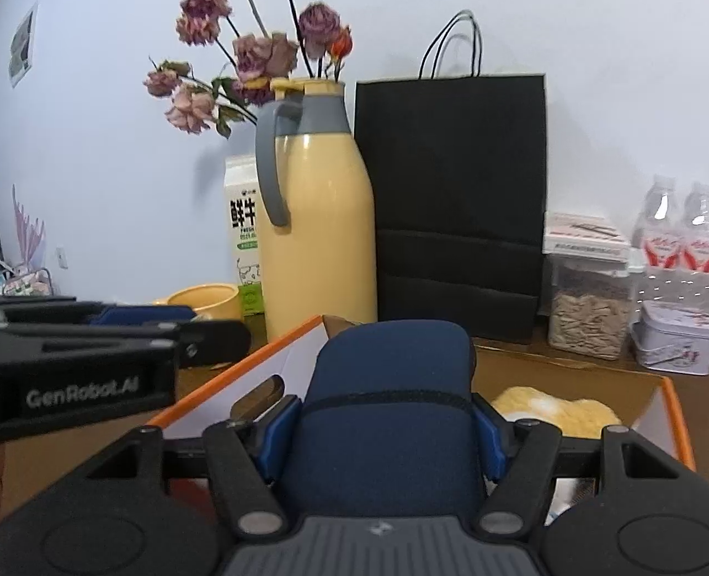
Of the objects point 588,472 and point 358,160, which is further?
point 358,160

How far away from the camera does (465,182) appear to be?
1.542 feet

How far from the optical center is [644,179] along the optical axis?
17.60 inches

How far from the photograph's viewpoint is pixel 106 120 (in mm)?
944

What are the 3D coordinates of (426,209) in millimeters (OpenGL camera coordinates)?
(90, 100, -509)

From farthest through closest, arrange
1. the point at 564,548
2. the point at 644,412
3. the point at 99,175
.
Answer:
the point at 99,175, the point at 644,412, the point at 564,548

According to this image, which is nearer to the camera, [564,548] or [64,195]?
[564,548]

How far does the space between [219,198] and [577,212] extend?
67.3 centimetres

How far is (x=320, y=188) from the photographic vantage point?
0.413 metres

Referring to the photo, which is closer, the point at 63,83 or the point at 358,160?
the point at 358,160

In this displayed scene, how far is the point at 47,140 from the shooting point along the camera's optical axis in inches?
45.73

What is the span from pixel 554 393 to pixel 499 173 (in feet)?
0.853

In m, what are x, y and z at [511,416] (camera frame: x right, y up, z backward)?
(0.098, -0.080, -0.234)

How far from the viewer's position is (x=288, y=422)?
4.38 inches

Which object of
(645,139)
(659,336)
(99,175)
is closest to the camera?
(659,336)

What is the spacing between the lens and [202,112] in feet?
1.655

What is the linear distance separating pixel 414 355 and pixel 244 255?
48.8 cm

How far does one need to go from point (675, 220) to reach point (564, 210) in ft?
0.544

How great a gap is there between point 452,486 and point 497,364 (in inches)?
10.35

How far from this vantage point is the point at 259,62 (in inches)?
17.21

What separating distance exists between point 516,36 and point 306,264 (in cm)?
43.3

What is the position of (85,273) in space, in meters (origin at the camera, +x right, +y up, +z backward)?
(-0.965, 0.060, -1.239)

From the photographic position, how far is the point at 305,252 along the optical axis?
0.428m
